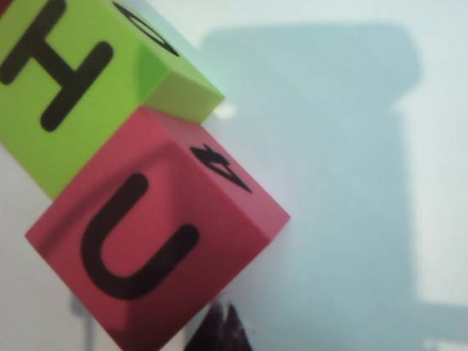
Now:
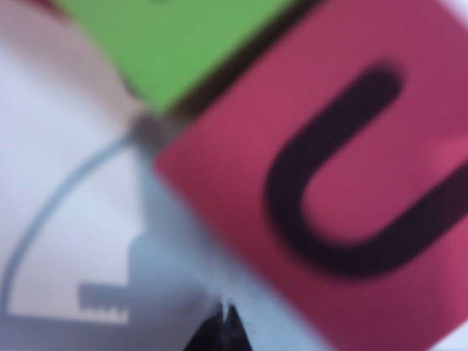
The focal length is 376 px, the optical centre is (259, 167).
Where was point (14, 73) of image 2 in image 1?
out of view
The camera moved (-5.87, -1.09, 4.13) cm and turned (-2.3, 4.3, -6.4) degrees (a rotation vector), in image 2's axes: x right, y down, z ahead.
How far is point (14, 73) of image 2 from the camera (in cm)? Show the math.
In image 1: out of view, so can't triangulate
Depth by eye ≈ 11.7 cm
